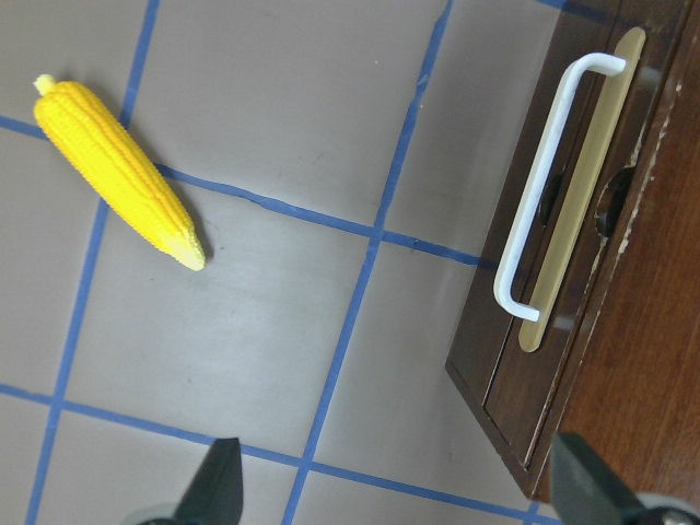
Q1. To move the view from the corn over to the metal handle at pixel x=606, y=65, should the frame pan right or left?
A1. right

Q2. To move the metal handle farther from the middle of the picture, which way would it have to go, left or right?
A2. right

